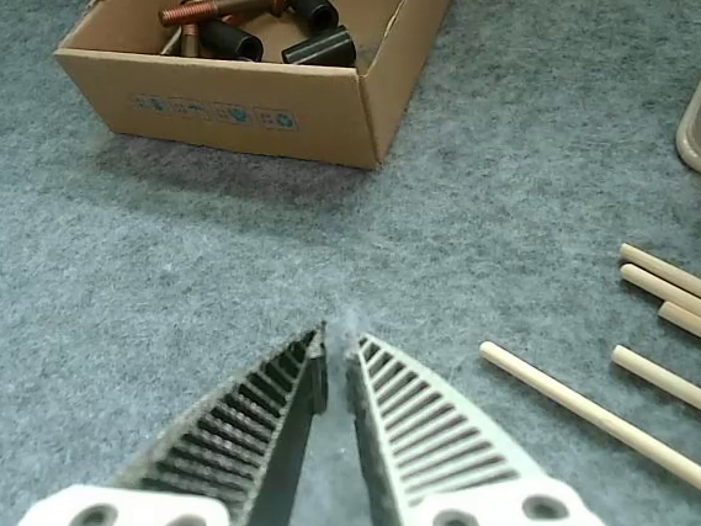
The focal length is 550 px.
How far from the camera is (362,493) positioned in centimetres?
17.5

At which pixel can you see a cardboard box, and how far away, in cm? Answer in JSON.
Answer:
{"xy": [264, 110], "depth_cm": 23.2}

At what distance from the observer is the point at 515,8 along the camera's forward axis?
0.286 metres

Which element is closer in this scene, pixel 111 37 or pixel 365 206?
pixel 365 206

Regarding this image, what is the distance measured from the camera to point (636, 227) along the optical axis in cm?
20.6

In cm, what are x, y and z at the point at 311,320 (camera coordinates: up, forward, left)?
(-2.2, 21.1, 1.5)

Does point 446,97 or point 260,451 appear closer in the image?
point 260,451

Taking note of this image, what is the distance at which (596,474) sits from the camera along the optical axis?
0.542ft

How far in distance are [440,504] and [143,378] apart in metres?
0.162

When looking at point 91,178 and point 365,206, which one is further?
point 91,178

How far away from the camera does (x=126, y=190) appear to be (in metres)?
0.268

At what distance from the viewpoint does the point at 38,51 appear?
0.350 m

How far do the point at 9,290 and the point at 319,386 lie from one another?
0.612 ft

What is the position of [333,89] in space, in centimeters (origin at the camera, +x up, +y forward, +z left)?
(6.5, 20.8, 0.6)

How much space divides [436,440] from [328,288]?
126 millimetres

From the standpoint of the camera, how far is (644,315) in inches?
7.39

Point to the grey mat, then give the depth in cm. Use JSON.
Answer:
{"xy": [142, 277], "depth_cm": 23.7}

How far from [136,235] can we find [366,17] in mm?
170

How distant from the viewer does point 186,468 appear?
0.086 m
